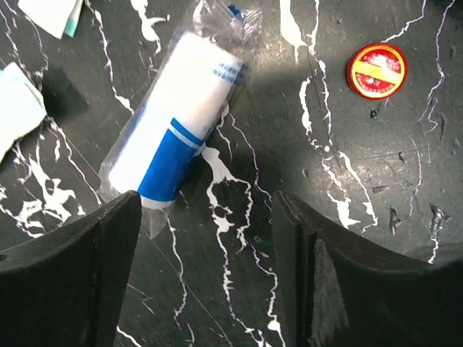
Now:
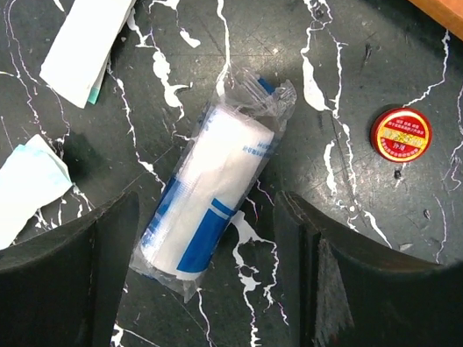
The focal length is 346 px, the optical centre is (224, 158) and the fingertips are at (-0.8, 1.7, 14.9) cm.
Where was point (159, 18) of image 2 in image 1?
out of view
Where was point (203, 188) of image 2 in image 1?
[166, 111]
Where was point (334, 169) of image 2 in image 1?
[309, 107]
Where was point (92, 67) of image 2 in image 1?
out of view
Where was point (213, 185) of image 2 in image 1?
[176, 108]
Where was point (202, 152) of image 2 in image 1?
[167, 74]
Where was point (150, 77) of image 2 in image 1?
[127, 10]
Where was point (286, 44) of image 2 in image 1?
out of view
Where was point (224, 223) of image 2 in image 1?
[190, 152]
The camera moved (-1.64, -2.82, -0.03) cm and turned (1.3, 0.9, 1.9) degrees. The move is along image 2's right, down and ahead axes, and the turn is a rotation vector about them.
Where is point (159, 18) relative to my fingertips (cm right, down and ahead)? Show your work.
Match in image 1: out of view, so can't triangulate
Depth ≈ 16.7 cm
Right of the camera = (x - centre x) * depth / focal length = (159 - 224) * 16.7 / 346 = -3.1 cm
Down from the camera = (y - centre y) * depth / focal length = (18 - 158) * 16.7 / 346 = -6.8 cm
From the fingertips = (right, down, depth) - fingertips = (-3.1, -6.8, 16.7) - (-0.8, 1.7, 14.9) = (-2.3, -8.5, 1.8) cm
Is that point where the fingertips would close? no
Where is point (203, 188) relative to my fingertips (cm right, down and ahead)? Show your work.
Match in image 1: (166, 111)
Lens distortion: small
Corrected for the turn = (166, 111) rotated by (-1.3, -0.9, -1.9) degrees = (159, 121)
Shift in y = 121 - 188 = -67 px
Pixels from centre = 121 - 158 = -37 px
Depth = (focal length * move down - pixels from centre * move ahead) / shift = (346 * (-2.82) - (-37) * (-0.03)) / (-67) = (-975.72 - 1.11) / (-67) = -976.83 / (-67) = 14.6 cm
Right of the camera = (x - centre x) * depth / focal length = (203 - 224) * 14.6 / 346 = -0.9 cm
Down from the camera = (y - centre y) * depth / focal length = (188 - 158) * 14.6 / 346 = 1.3 cm
From the fingertips = (right, down, depth) - fingertips = (-0.9, 1.3, 14.6) - (-0.8, 1.7, 14.9) = (-0.1, -0.4, -0.3) cm
Is that point where the fingertips would close? yes
